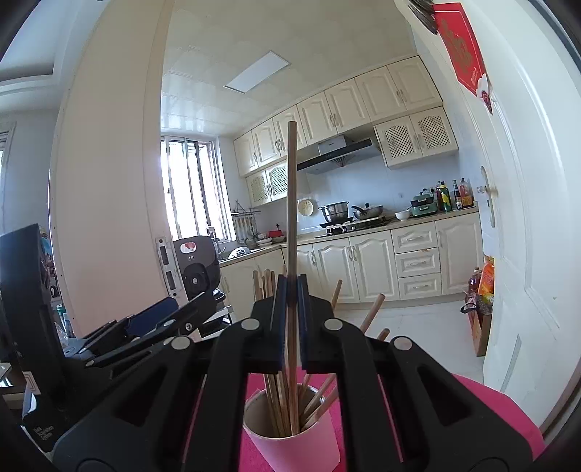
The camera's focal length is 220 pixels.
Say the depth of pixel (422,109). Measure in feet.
5.3
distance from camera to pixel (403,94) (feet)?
5.4
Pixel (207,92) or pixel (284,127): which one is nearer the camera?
pixel (207,92)
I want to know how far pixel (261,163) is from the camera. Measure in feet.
8.9
